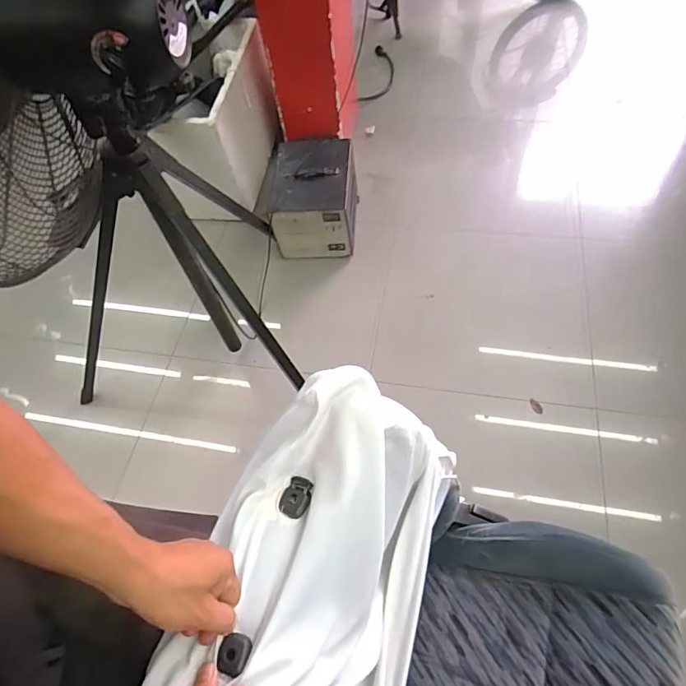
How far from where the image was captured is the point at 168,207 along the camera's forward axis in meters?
0.84

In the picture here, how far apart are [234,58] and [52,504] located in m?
1.61

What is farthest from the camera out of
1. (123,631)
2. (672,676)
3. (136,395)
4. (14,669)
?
(136,395)

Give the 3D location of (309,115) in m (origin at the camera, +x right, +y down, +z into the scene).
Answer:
(-0.120, -0.820, 1.719)

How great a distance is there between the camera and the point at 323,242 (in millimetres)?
1534

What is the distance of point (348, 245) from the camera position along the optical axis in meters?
1.55

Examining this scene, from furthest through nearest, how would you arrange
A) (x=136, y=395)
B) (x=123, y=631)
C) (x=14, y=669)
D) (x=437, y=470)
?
(x=136, y=395) → (x=437, y=470) → (x=123, y=631) → (x=14, y=669)

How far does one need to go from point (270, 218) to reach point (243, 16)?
0.87 metres

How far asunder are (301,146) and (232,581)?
4.632ft

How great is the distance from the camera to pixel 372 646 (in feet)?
1.84

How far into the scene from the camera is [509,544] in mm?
956

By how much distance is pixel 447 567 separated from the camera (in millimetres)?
976

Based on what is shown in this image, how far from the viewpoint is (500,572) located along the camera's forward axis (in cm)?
95.1

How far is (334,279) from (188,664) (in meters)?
1.27

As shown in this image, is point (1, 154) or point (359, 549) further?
point (1, 154)

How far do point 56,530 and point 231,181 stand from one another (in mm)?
1316

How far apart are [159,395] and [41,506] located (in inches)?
42.75

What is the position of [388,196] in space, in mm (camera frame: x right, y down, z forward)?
(174, -560, 1819)

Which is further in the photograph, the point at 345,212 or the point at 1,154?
the point at 345,212

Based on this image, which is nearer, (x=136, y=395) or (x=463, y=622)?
(x=463, y=622)

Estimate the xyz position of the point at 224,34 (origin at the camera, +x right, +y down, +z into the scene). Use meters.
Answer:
(-0.437, -1.143, 1.764)

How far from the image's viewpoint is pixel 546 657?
871 mm

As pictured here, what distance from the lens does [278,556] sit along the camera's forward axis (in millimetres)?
489
